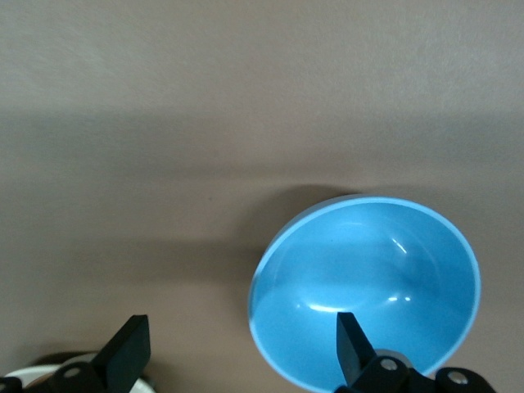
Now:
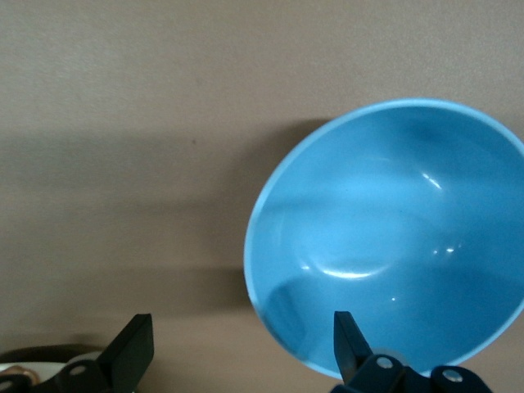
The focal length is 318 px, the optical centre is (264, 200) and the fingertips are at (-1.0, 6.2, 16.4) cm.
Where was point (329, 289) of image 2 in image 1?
[314, 321]
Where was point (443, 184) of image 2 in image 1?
[406, 246]
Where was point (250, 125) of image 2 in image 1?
[259, 187]
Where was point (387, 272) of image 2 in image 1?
[361, 308]
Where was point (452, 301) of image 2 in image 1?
[410, 332]
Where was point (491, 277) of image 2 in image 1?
[440, 316]
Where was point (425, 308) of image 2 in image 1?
[390, 334]
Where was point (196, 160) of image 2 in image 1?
[212, 213]
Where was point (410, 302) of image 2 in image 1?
[377, 332]
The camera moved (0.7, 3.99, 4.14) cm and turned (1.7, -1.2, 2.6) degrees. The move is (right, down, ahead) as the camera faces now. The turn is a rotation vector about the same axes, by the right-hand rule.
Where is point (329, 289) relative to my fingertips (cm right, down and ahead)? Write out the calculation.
In image 1: (314, 321)
Lens distortion: small
Corrected for the turn = (314, 321) rotated by (-1.7, 1.2, -2.6) degrees = (327, 330)
Parallax in y = 330 − 289 = 41 px
Pixels from centre = 330 − 200 = 130 px
Depth = (focal length × move down − pixels from centre × move ahead) ÷ parallax = (318 × 3.99 − 130 × 4.14) ÷ 41 = (1268.82 − 538.2) ÷ 41 = 730.62 ÷ 41 = 17.8 cm
Right of the camera = (x − centre x) × depth ÷ focal length = (329 − 264) × 17.8 ÷ 318 = 3.6 cm
Down from the camera = (y − centre y) × depth ÷ focal length = (289 − 200) × 17.8 ÷ 318 = 5.0 cm
From the fingertips = (right, down, depth) − fingertips = (3.6, 5.0, 17.8) − (-1.0, 6.2, 16.4) = (4.6, -1.2, 1.4) cm
If I closed now, would that point be between the fingertips? no
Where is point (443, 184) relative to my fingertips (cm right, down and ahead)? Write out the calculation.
In image 1: (406, 246)
Lens distortion: small
Corrected for the turn = (406, 246) rotated by (-1.7, 1.2, -2.6) degrees = (417, 249)
Parallax in y = 249 − 184 = 65 px
Pixels from centre = 249 − 200 = 49 px
Depth = (focal length × move down − pixels from centre × move ahead) ÷ parallax = (318 × 3.99 − 49 × 4.14) ÷ 65 = (1268.82 − 202.86) ÷ 65 = 1065.96 ÷ 65 = 16.4 cm
Right of the camera = (x − centre x) × depth ÷ focal length = (443 − 264) × 16.4 ÷ 318 = 9.2 cm
Down from the camera = (y − centre y) × depth ÷ focal length = (184 − 200) × 16.4 ÷ 318 = -0.8 cm
From the fingertips = (right, down, depth) − fingertips = (9.2, -0.8, 16.4) − (-1.0, 6.2, 16.4) = (10.2, -7.0, 0.0) cm
If I closed now, would that point be between the fingertips? no
